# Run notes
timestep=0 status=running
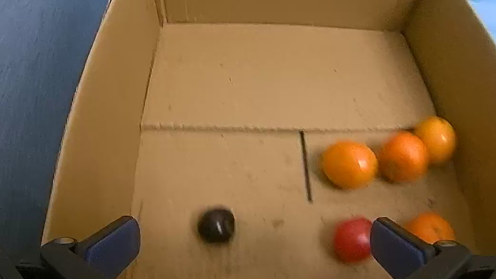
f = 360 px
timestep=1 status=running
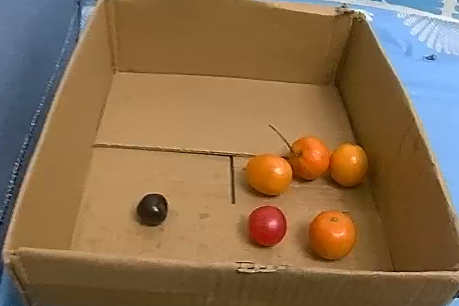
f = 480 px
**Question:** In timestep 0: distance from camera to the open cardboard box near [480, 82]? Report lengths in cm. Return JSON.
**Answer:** {"estimate_cm": 23.8}

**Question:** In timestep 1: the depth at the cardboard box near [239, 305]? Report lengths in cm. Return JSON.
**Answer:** {"estimate_cm": 27.2}

